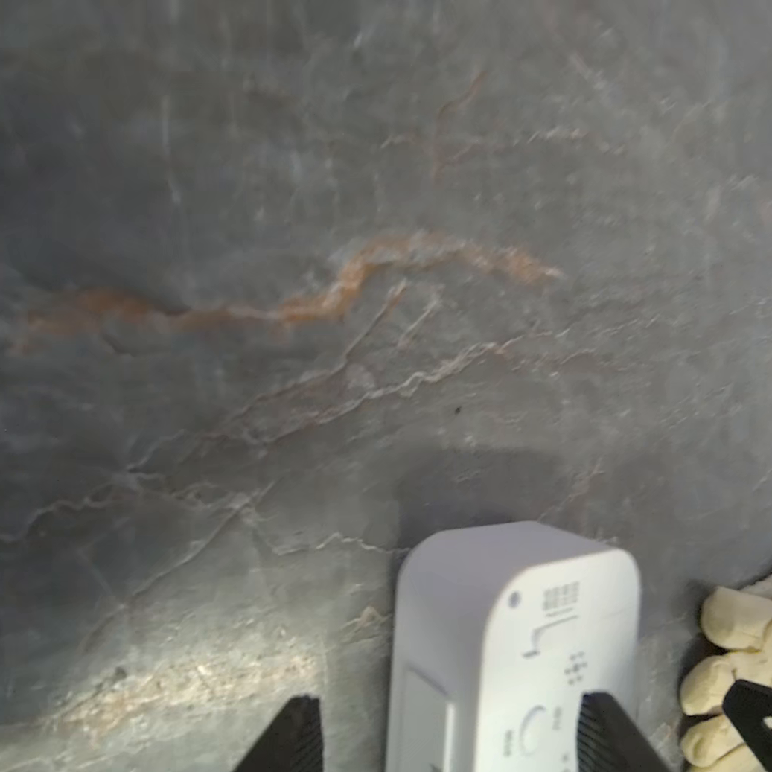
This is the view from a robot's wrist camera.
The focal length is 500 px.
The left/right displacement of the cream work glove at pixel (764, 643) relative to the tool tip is 22.2 centimetres to the right.
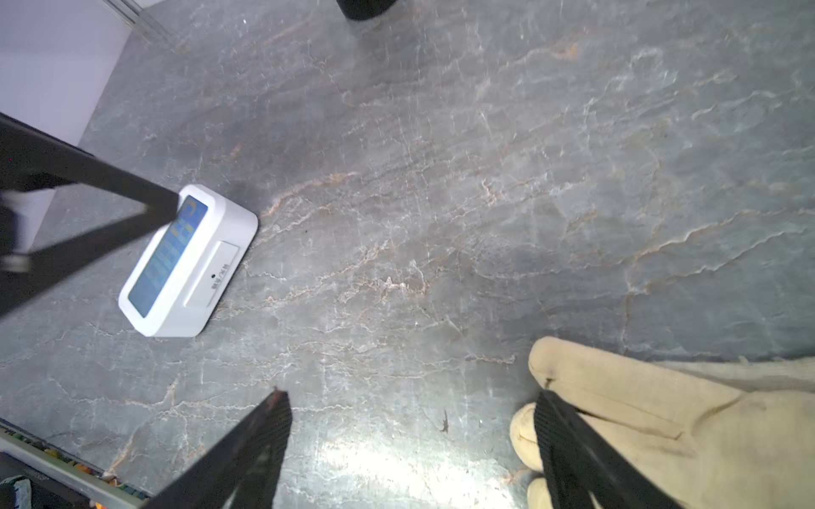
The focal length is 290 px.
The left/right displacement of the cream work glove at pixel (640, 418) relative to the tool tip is 12.8 centimetres to the right.
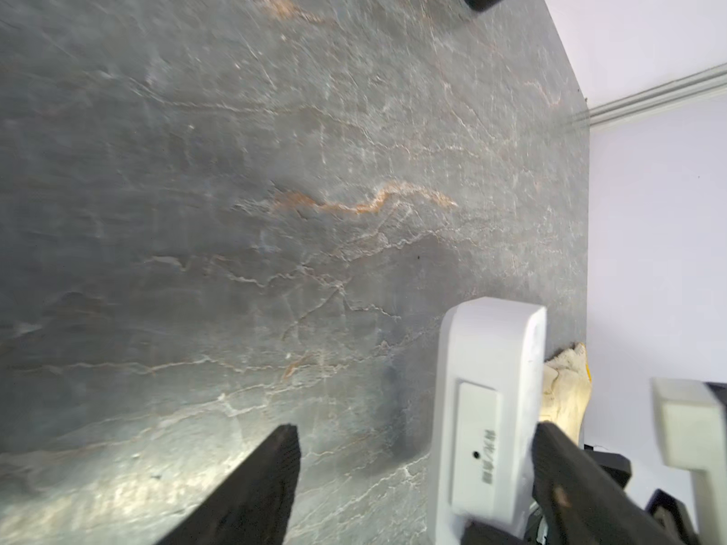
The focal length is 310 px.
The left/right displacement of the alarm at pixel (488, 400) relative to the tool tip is 3.6 centimetres to the right.
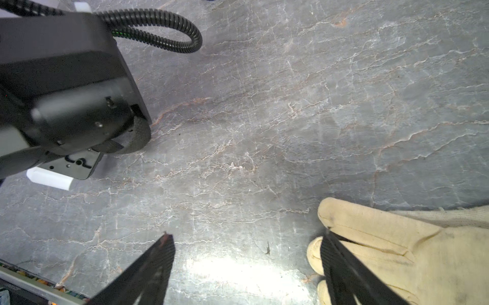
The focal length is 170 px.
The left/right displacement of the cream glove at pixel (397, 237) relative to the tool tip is 14.4 centimetres to the right.
